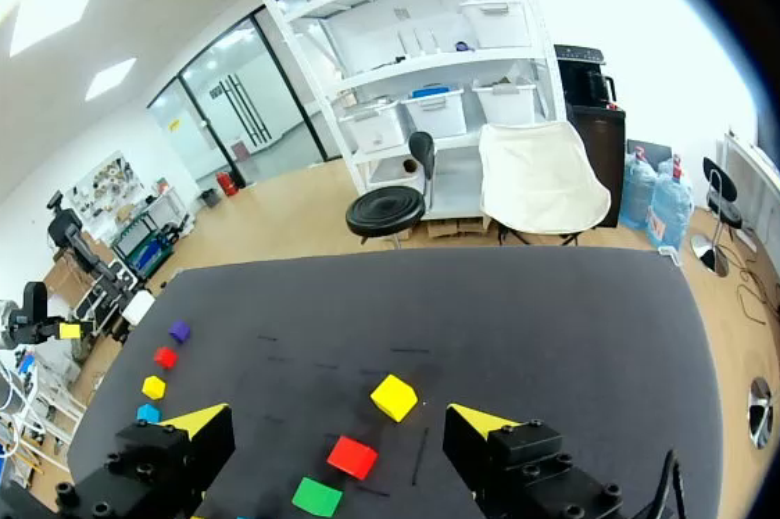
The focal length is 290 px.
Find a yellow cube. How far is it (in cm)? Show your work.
Position in the image: (393, 397)
Endpoints: (382, 411), (407, 383)
Apparent size = sqrt((407 - 382)^2 + (411 - 383)^2) = 38 px
Real size: about 3.5 cm
Distance = focal length * real size / apparent size = 290 * 3.5 / 38 = 26.7 cm
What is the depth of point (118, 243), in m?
3.147
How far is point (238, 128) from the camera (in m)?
3.488
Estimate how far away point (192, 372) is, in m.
0.451
